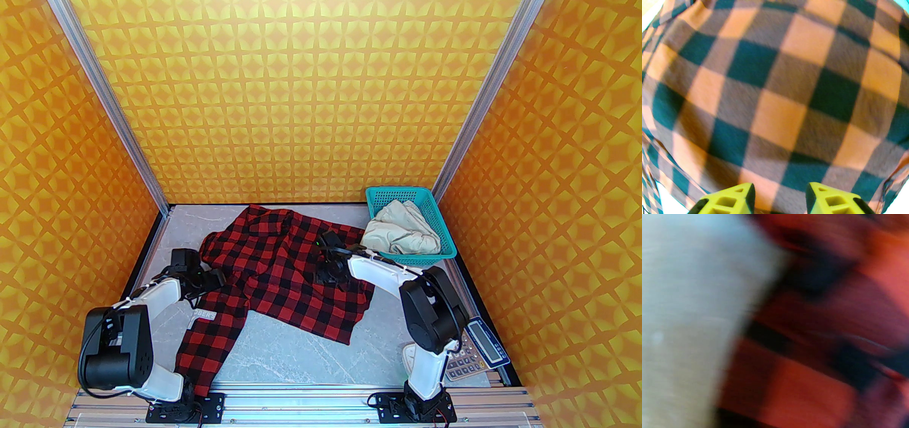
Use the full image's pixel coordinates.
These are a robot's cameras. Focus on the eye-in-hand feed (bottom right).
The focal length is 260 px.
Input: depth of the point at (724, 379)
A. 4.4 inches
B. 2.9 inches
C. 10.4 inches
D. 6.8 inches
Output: A.
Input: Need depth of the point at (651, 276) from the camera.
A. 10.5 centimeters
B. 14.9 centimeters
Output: A.
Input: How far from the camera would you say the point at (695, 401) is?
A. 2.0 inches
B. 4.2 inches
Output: B.
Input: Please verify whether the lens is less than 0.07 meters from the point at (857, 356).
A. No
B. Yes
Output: A.
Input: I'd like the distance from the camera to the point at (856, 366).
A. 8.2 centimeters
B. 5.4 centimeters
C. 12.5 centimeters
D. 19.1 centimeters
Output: C.
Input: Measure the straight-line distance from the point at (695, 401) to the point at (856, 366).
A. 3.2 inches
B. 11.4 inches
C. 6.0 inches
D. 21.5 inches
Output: A.
